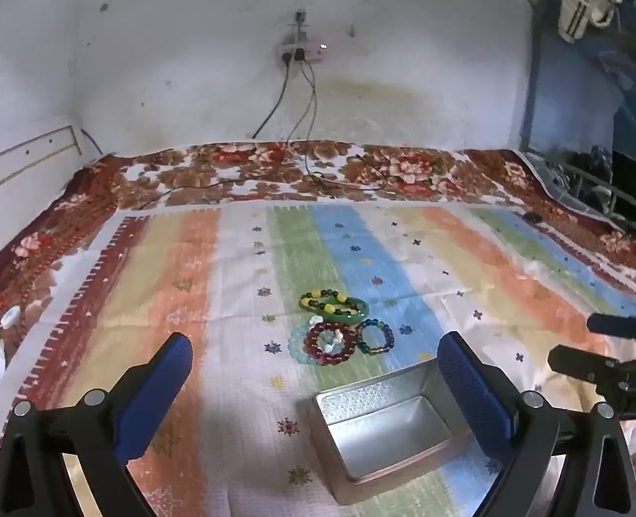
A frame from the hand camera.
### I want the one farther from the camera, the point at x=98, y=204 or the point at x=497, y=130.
the point at x=497, y=130

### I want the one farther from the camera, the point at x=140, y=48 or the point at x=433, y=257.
the point at x=140, y=48

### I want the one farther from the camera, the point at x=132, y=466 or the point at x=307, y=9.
the point at x=307, y=9

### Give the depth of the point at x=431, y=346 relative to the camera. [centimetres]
approx. 38.6 centimetres

